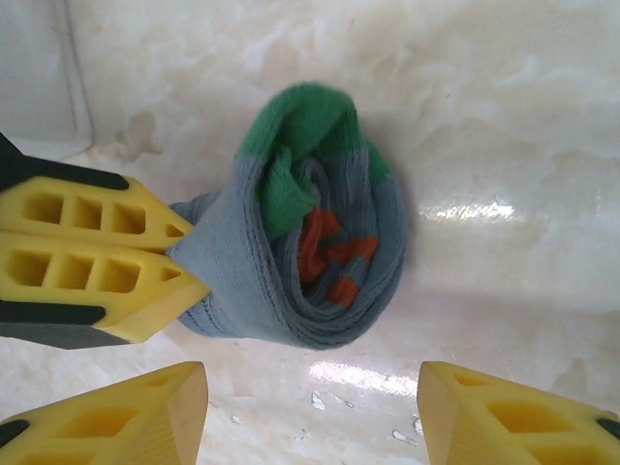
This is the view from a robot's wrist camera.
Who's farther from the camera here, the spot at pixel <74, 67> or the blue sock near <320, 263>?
It's the spot at pixel <74, 67>.

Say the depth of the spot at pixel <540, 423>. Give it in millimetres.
It's roughly 69 millimetres from the lens.

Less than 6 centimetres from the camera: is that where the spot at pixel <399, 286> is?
No

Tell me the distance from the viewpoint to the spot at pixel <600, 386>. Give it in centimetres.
12 centimetres from the camera.

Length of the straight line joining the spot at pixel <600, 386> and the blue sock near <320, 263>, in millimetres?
95 millimetres

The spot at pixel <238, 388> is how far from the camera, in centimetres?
The depth is 20 centimetres.

